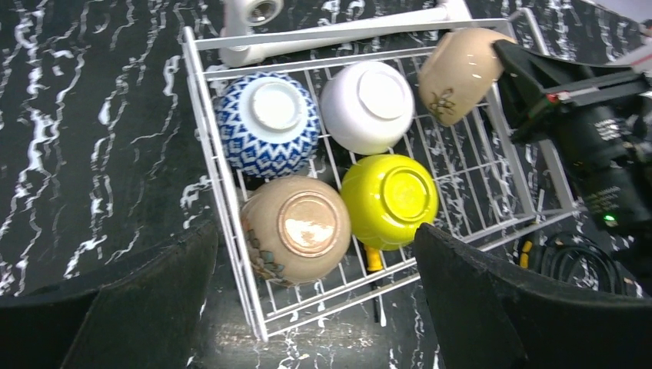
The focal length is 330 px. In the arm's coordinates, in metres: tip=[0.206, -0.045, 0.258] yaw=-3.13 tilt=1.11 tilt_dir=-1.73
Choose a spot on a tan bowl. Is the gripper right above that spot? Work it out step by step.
Tan bowl: pixel (460, 71)
Where the gripper would land: (261, 241)
Error right in the image ~ 0.190 m
Error up in the image ~ 0.175 m
Image right, in the arm's axes = (cos(yaw), sin(yaw)) = (cos(-3.13), sin(-3.13)) = (-1.000, -0.012)
Image up, in the arm's axes = (-sin(yaw), cos(yaw)) = (0.012, -1.000)
Move = error right * image right + error up * image up = 0.190 * (-1.000, -0.012) + 0.175 * (0.012, -1.000) = (-0.188, -0.177) m
Target = tip + move = (0.206, -0.045) + (-0.188, -0.177) = (0.018, -0.222) m
Length of the move = sqrt((-0.188)**2 + (-0.177)**2) = 0.258 m
Lined up (within 0.02 m)? 0.258 >= 0.02, so no
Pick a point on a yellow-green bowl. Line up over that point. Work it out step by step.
Yellow-green bowl: pixel (390, 197)
Where the gripper would land: (261, 241)
Error right in the image ~ 0.128 m
Error up in the image ~ 0.046 m
Image right, in the arm's axes = (cos(yaw), sin(yaw)) = (cos(-3.13), sin(-3.13)) = (-1.000, -0.012)
Image up, in the arm's axes = (-sin(yaw), cos(yaw)) = (0.012, -1.000)
Move = error right * image right + error up * image up = 0.128 * (-1.000, -0.012) + 0.046 * (0.012, -1.000) = (-0.127, -0.048) m
Target = tip + move = (0.206, -0.045) + (-0.127, -0.048) = (0.079, -0.093) m
Length of the move = sqrt((-0.127)**2 + (-0.048)**2) = 0.136 m
Lined up before moving (within 0.02 m)? 0.136 >= 0.02, so no
